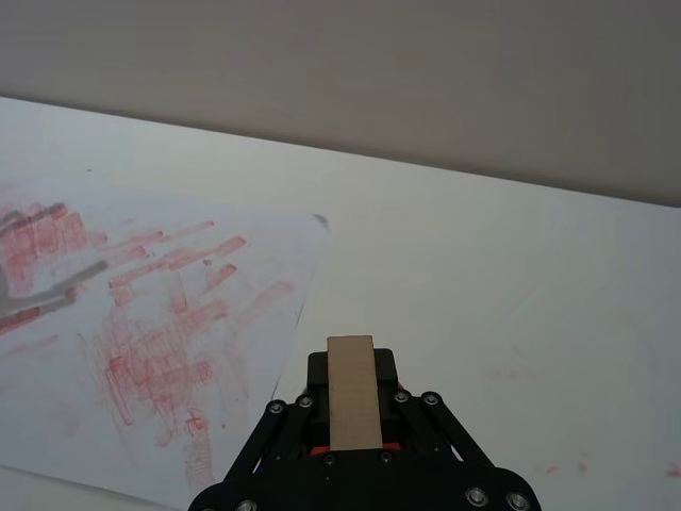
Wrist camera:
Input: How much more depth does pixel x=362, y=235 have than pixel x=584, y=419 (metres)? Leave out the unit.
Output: 0.085
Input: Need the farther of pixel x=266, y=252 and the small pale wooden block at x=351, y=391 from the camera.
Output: pixel x=266, y=252
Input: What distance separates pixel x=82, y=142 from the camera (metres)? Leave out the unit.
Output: 0.381
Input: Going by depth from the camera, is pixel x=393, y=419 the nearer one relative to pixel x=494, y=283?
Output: Yes
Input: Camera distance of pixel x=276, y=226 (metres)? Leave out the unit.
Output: 0.317
